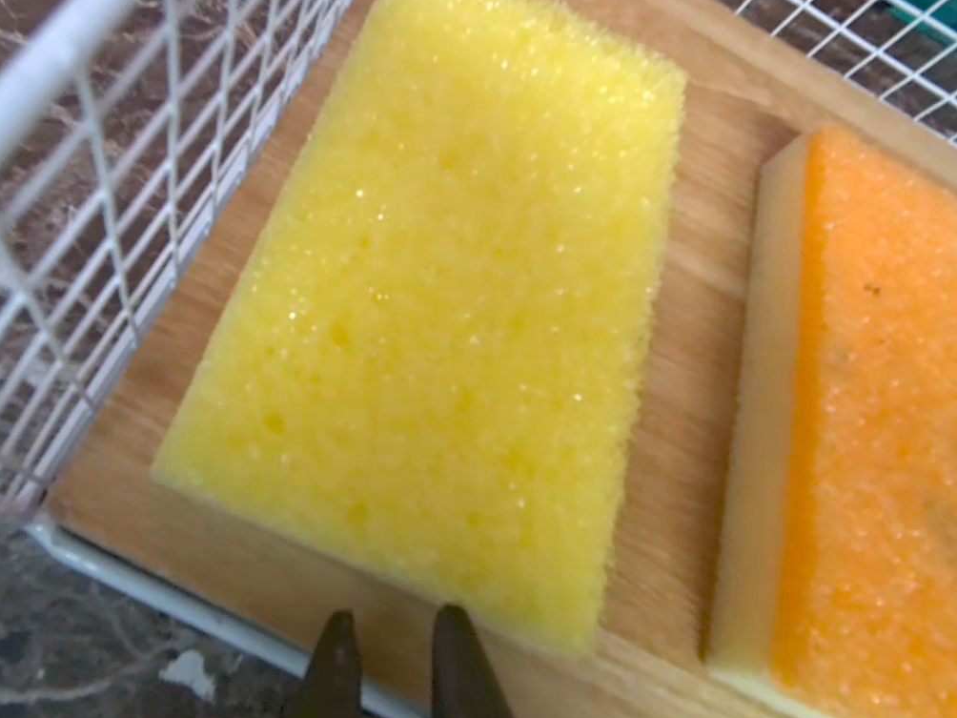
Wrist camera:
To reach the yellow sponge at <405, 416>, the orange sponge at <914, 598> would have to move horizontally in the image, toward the left.
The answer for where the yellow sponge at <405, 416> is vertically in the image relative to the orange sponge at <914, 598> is up.
